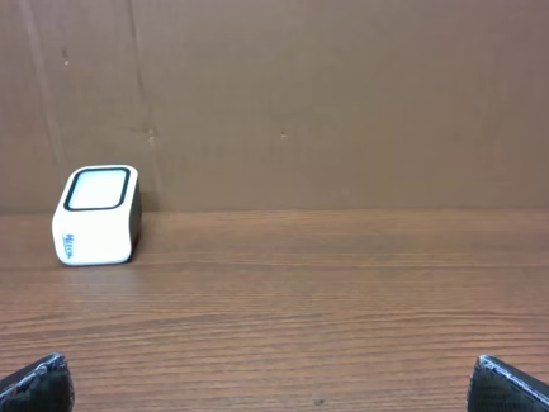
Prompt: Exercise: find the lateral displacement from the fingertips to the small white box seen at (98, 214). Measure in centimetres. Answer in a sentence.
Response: To line the gripper up with the small white box seen at (98, 214), it needs to move 20.3 cm left.

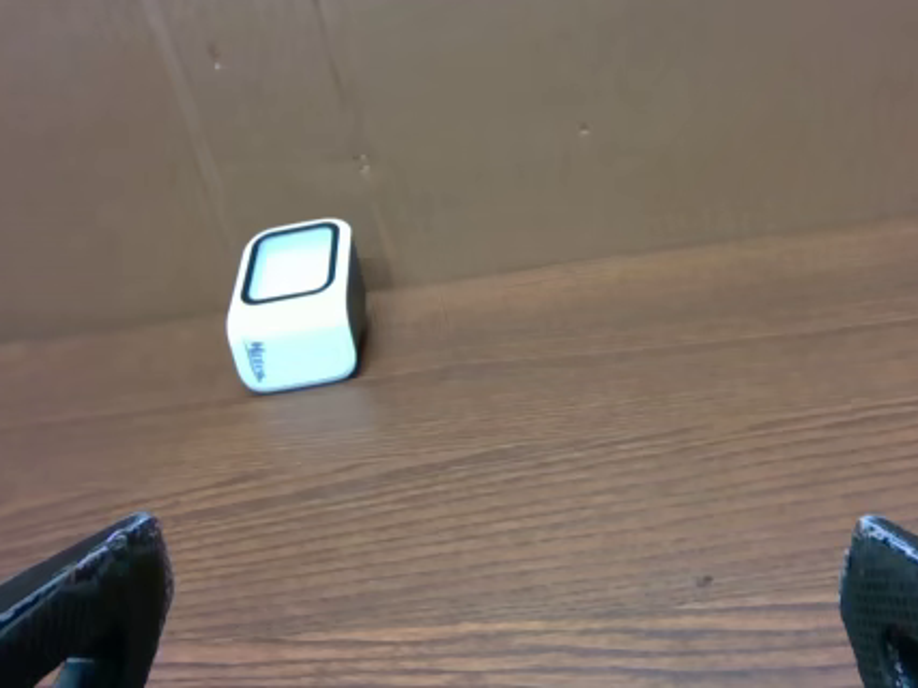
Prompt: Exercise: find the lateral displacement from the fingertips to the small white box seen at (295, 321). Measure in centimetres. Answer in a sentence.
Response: To line the gripper up with the small white box seen at (295, 321), it needs to move 14.8 cm left.

